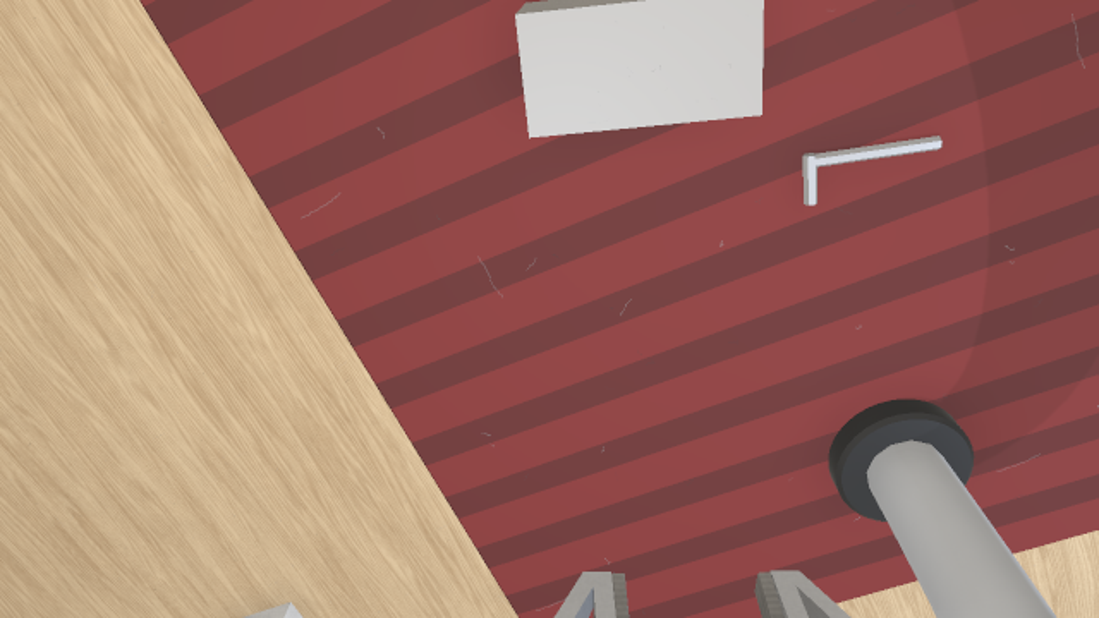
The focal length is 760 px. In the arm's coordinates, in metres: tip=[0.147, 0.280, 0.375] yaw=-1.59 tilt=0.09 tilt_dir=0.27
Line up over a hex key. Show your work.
Hex key: pixel (859, 155)
Going straight down, the gripper lands at: (608, 137)
Error right in the image ≈ 0.141 m
Error up in the image ≈ -0.008 m
Image right, in the arm's axes = (cos(yaw), sin(yaw)) = (cos(-1.59), sin(-1.59)) = (-0.019, -1.000)
Image up, in the arm's axes = (-sin(yaw), cos(yaw)) = (1.000, -0.019)
Move = error right × image right + error up × image up = 0.141 × (-0.019, -1.000) + (-0.008) × (1.000, -0.019) = (-0.011, -0.141) m
Target = tip + move = (0.147, 0.280) + (-0.011, -0.141) = (0.136, 0.139) m
Distance to move = √((-0.011)² + (-0.141)²) = 0.141 m
Lined up already (within 0.02 m)? 0.141 ≥ 0.02, so no
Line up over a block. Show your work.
Block: pixel (639, 62)
Going straight down, the gripper lands at: (608, 137)
Error right in the image ≈ 0.009 m
Error up in the image ≈ 0.052 m
Image right, in the arm's axes = (cos(yaw), sin(yaw)) = (cos(-1.59), sin(-1.59)) = (-0.019, -1.000)
Image up, in the arm's axes = (-sin(yaw), cos(yaw)) = (1.000, -0.019)
Move = error right × image right + error up × image up = 0.009 × (-0.019, -1.000) + 0.052 × (1.000, -0.019) = (0.052, -0.010) m
Target = tip + move = (0.147, 0.280) + (0.052, -0.010) = (0.199, 0.270) m
Distance to move = √(0.052² + (-0.010)²) = 0.053 m
Lined up already (within 0.02 m)? 0.053 ≥ 0.02, so no
